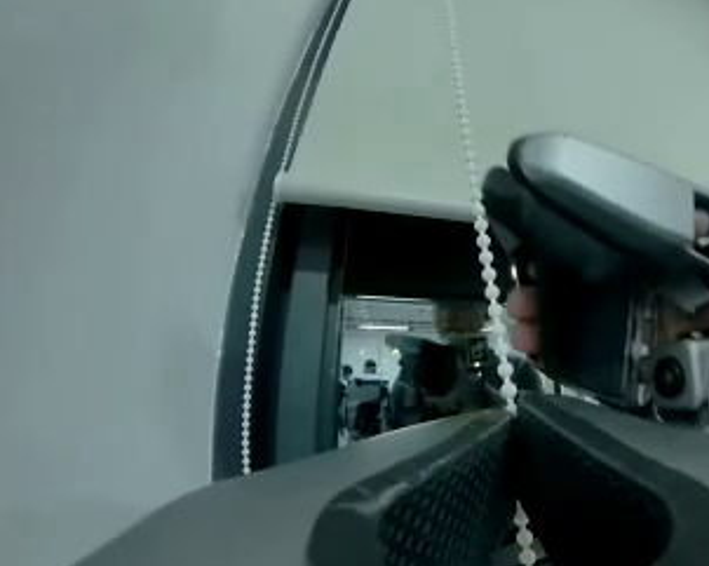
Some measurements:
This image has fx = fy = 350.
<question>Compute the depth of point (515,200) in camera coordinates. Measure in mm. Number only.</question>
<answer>133</answer>
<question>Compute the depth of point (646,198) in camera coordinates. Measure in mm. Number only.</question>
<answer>98</answer>
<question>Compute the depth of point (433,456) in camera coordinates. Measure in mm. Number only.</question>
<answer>75</answer>
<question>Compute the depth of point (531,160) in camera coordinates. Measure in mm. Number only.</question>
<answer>109</answer>
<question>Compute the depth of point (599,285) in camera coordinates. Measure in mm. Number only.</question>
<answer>139</answer>
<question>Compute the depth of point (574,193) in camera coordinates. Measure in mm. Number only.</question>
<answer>105</answer>
